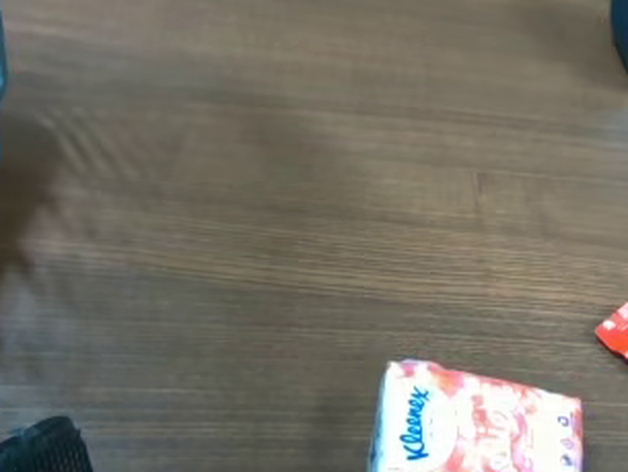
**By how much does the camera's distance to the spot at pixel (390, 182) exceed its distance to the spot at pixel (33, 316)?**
~7.5 cm.

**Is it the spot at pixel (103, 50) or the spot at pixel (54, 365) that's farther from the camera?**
The spot at pixel (103, 50).

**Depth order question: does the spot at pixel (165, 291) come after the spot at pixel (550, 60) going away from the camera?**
No.

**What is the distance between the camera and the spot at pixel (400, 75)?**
~44.0 cm.

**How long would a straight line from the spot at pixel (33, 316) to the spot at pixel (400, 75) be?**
~26.5 cm.

